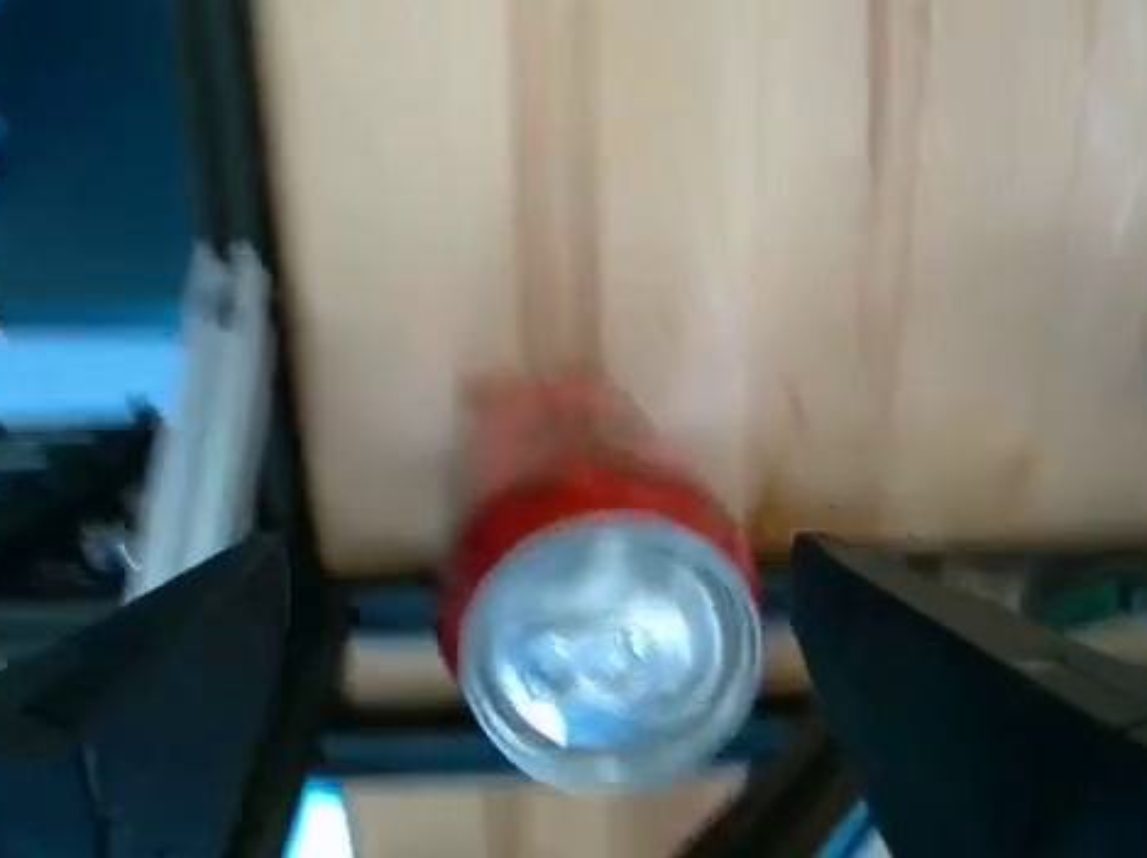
Q: Please work out how wide the silver lid at pixel (610, 624) is. Answer in inches.
A: 2.2
Q: depth of the silver lid at pixel (610, 624)
Answer in inches.
A: 5.8
